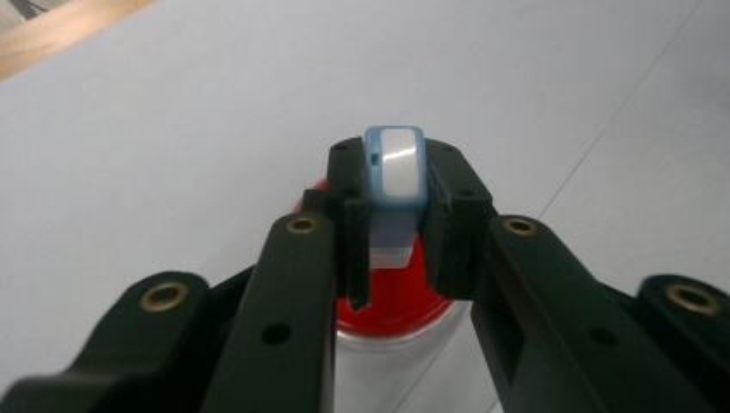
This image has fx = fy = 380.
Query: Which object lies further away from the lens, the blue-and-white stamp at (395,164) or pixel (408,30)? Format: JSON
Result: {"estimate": "pixel (408,30)"}
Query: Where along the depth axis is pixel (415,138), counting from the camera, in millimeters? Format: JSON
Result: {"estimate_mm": 96}
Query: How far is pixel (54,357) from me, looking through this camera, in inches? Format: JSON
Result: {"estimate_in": 5.7}
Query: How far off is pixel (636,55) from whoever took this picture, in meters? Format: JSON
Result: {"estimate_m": 0.228}
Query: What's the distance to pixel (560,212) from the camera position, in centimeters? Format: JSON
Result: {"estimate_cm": 17.3}
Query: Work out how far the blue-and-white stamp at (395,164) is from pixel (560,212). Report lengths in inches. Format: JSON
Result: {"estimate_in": 4.6}
